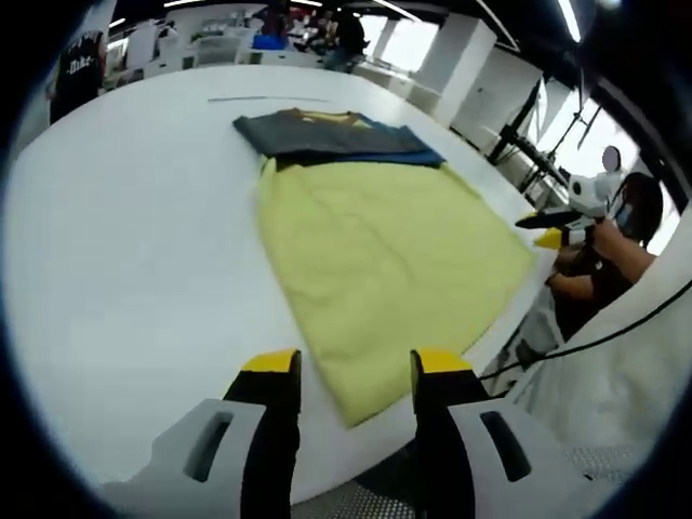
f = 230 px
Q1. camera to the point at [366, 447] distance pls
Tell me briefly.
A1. Around 0.106 m.

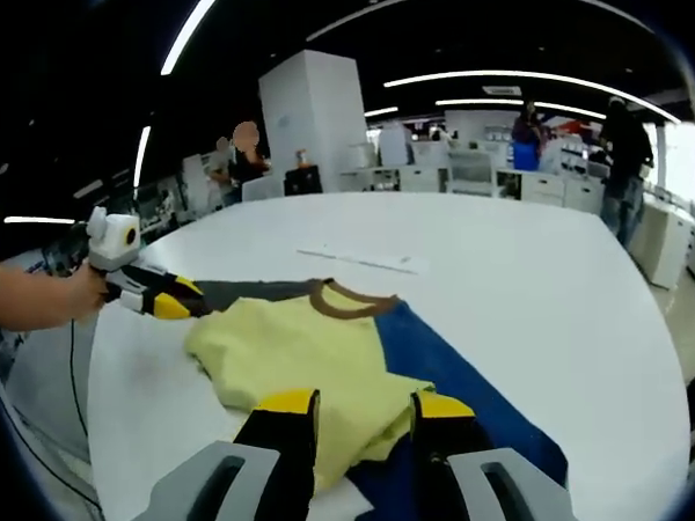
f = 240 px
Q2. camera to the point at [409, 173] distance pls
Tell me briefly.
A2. Around 2.174 m.

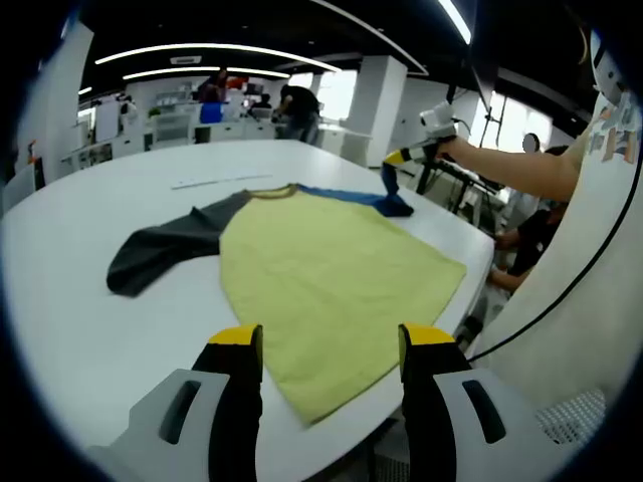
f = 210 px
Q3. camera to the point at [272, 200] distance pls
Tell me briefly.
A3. Around 0.436 m.

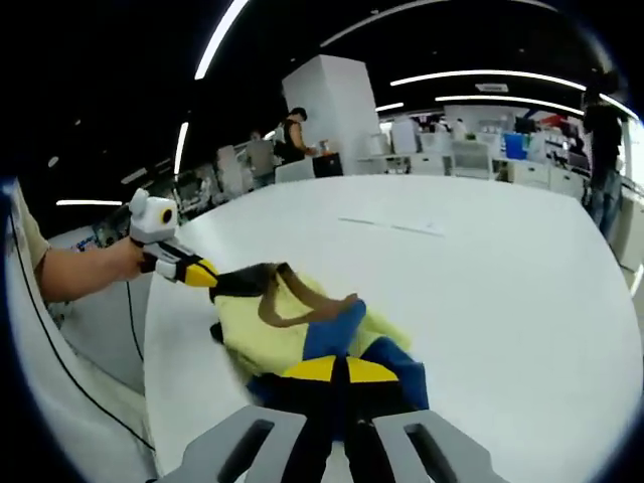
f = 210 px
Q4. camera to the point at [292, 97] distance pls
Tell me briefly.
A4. Around 2.699 m.

